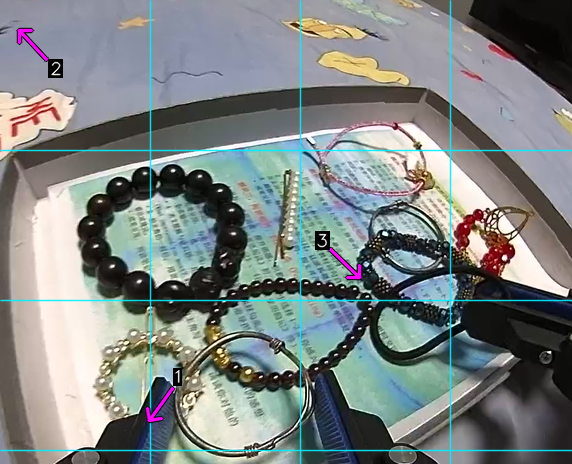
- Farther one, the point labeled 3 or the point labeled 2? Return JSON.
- {"answer": "point labeled 2"}
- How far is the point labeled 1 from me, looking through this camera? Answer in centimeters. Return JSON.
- {"answer_cm": 8.6}
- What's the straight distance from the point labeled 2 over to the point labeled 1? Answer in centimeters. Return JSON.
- {"answer_cm": 52.5}
